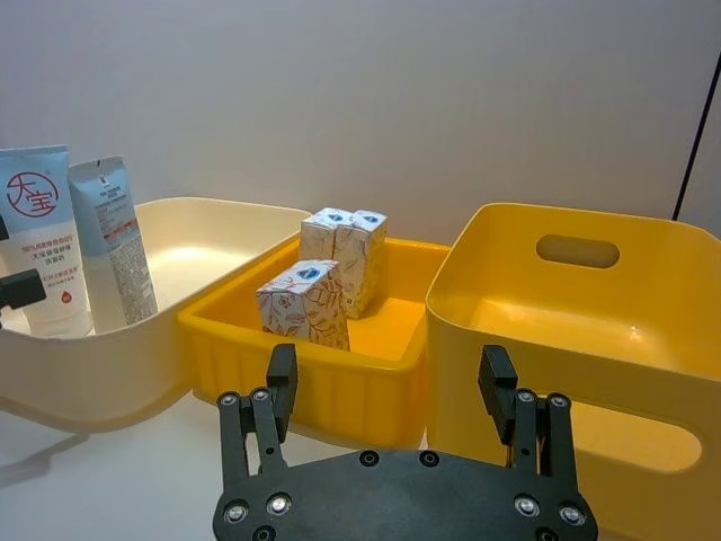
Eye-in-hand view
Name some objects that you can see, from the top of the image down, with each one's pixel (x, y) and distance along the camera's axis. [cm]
- white blue squeeze tube: [36, 212]; 37.3 cm
- small patterned box: [318, 231]; 43.1 cm
- small patterned box: [359, 254]; 43.0 cm
- white blue squeeze tube: [121, 291]; 33.4 cm
- small patterned box: [304, 301]; 28.8 cm
- yellow plastic bin: [620, 316]; 46.2 cm
- cream plastic bin: [114, 380]; 29.9 cm
- yellow plastic bin: [373, 392]; 28.1 cm

